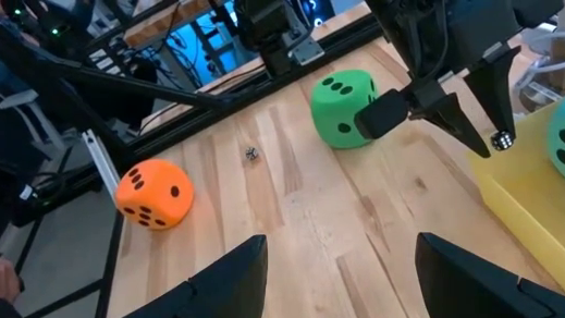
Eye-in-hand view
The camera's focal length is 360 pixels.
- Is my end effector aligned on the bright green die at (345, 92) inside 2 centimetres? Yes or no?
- No
